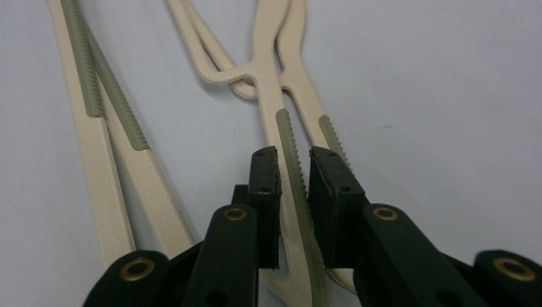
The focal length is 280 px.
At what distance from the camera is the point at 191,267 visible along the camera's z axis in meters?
0.065

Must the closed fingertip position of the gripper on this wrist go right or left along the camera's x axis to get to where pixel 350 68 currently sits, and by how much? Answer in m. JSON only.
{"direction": "right", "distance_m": 0.029}

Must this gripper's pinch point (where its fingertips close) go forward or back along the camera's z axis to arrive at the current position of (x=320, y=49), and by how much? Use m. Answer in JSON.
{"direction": "forward", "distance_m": 0.022}

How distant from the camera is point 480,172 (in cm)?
12.3

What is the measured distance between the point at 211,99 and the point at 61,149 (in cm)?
5.6

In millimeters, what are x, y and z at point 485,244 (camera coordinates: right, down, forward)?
(73, 31, 94)

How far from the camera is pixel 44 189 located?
0.093 m

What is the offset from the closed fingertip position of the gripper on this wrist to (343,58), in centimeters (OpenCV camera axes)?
(2.6, -5.2, 2.0)

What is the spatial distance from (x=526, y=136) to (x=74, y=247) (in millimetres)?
191

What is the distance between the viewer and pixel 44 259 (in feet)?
0.291

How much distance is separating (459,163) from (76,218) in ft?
0.502

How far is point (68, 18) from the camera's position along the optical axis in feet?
0.405

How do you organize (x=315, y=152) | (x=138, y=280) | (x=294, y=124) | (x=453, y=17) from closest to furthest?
1. (x=138, y=280)
2. (x=315, y=152)
3. (x=294, y=124)
4. (x=453, y=17)

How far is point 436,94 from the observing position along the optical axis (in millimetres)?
137

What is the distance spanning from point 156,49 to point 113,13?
0.035 meters

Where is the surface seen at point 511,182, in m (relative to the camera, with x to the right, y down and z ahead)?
(0.106, 0.013, 0.122)

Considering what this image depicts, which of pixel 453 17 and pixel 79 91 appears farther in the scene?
pixel 453 17

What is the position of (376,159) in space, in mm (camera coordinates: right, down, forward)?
(40, 2, 106)

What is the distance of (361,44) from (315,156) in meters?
0.079

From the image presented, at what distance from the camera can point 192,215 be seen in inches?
3.62

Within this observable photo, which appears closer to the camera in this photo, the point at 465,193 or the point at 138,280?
the point at 138,280

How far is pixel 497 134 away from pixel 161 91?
0.503 feet

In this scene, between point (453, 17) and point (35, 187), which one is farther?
point (453, 17)

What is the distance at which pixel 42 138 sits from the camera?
0.325ft

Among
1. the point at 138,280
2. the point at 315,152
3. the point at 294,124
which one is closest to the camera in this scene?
the point at 138,280

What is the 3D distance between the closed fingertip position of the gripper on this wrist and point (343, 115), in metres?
0.031

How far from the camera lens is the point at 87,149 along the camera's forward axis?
0.316 feet
